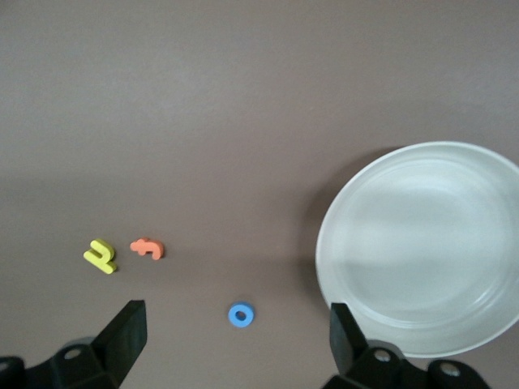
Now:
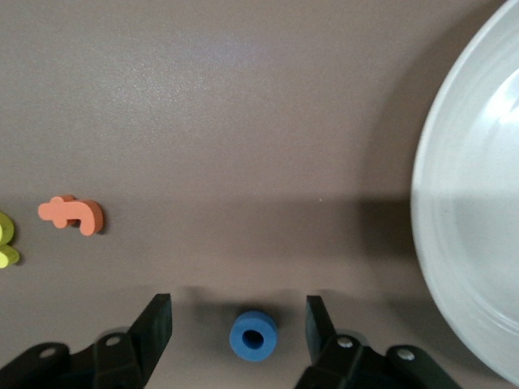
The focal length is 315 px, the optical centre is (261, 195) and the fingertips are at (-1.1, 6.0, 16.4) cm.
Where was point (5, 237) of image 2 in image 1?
[110, 257]
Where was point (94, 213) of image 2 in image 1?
[160, 249]
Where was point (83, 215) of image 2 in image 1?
[154, 250]
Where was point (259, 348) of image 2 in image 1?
[243, 321]
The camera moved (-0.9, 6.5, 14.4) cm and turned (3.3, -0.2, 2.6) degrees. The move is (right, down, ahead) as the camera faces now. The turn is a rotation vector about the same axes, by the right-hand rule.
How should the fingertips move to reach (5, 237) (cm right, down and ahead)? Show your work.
Match in image 1: (110, 257)
Lens distortion: small
Without the rotation = (110, 257) rotated by (-3.3, 0.2, -2.6) degrees = (113, 283)
Shift in x = 113 - 5 = 108 px
Pixels from centre = 113 - 261 = -148 px
Depth = (focal length · move right - pixels from centre · move ahead) / shift = (315 · (-0.9) - (-148) · 14.4) / 108 = (-283.5 - (-2131.2)) / 108 = 1847.7 / 108 = 17.1 cm
Right of the camera ≈ -14.1 cm
Down from the camera ≈ 2.3 cm
From the fingertips = (right, down, depth) - fingertips = (-14.1, 2.3, 17.1) - (-1.1, 6.0, 16.4) = (-13.0, -3.7, 0.7) cm
Is that point where the fingertips would close? no
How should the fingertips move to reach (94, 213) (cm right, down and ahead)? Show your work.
Match in image 1: (160, 249)
Lens distortion: small
Without the rotation = (160, 249) rotated by (-3.3, 0.2, -2.6) degrees = (163, 272)
Shift in x = 163 - 94 = 69 px
Pixels from centre = 163 - 261 = -98 px
Depth = (focal length · move right - pixels from centre · move ahead) / shift = (315 · (-0.9) - (-98) · 14.4) / 69 = (-283.5 - (-1411.2)) / 69 = 1127.7 / 69 = 16.3 cm
Right of the camera = (x - centre x) · depth / focal length = (94 - 261) · 16.3 / 315 = -8.6 cm
Down from the camera = (y - centre y) · depth / focal length = (213 - 195) · 16.3 / 315 = 0.9 cm
From the fingertips = (right, down, depth) - fingertips = (-8.6, 0.9, 16.3) - (-1.1, 6.0, 16.4) = (-7.5, -5.1, -0.1) cm
Is that point where the fingertips would close? no
